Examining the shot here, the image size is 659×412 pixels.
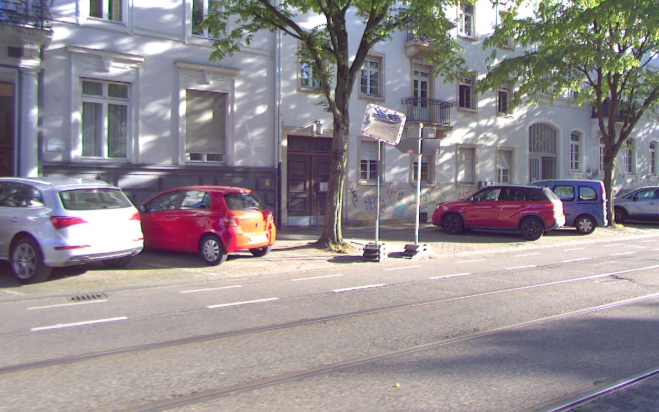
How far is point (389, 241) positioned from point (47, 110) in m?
9.66

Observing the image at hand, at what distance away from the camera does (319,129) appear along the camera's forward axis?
704 inches

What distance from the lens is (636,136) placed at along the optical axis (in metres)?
29.2

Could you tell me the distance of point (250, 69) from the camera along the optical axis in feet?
55.1

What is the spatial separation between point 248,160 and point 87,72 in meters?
5.14

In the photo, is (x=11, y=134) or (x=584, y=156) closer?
(x=11, y=134)

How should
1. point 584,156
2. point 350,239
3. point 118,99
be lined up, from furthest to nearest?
point 584,156
point 118,99
point 350,239

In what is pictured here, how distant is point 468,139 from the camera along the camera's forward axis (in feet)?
72.1

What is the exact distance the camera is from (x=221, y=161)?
16.6 m

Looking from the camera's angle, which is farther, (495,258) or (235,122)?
(235,122)

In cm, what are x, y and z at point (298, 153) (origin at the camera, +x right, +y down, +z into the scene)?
(-105, -179, 1811)

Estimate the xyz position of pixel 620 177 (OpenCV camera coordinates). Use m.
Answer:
(16.55, -1.56, 28.29)

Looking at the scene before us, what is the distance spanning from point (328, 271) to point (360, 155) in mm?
9737

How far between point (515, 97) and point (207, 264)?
1514 cm

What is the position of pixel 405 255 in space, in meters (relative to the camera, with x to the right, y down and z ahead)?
(1.74, 1.08, 11.74)

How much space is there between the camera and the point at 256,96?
55.5 ft

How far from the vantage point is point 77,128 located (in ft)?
47.4

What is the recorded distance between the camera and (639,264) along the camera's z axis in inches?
387

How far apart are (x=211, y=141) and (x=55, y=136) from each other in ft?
13.8

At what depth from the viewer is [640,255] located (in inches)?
446

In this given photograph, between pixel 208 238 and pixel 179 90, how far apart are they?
268 inches

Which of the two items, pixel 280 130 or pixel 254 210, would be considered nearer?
pixel 254 210

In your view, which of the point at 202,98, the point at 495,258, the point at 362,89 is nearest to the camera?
the point at 495,258
